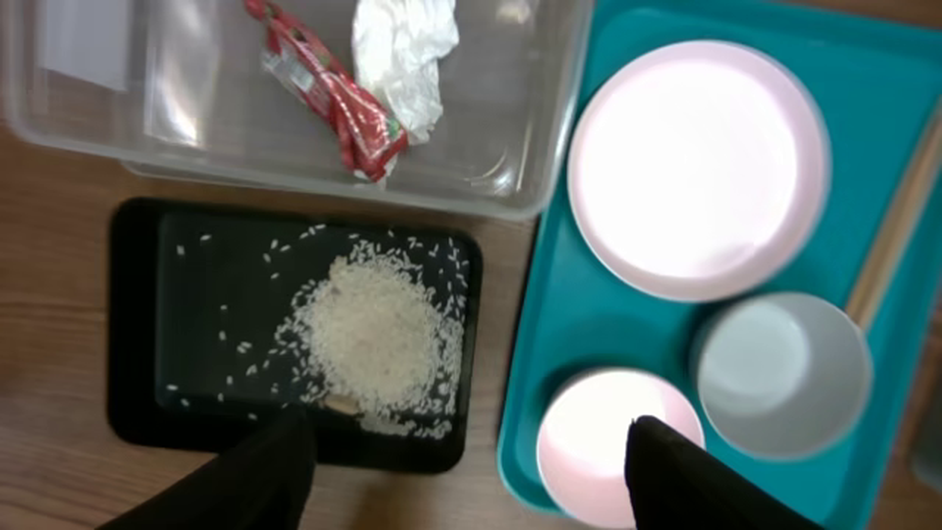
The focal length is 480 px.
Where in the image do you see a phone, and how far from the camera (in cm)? not in frame
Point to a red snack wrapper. (331, 96)
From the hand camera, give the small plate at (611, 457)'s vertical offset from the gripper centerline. down: 23.7 cm
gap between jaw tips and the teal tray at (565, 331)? approx. 29.6 cm
